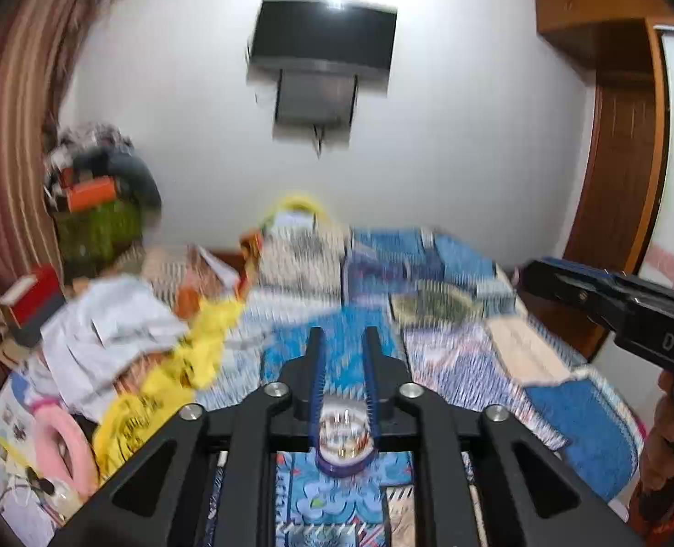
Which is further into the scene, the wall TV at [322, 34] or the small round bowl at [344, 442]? wall TV
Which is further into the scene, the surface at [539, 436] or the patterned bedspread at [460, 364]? patterned bedspread at [460, 364]
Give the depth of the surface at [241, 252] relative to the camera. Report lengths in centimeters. 100.5
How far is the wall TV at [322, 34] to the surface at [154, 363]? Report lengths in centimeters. 155.4
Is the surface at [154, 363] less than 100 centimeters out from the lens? Yes.
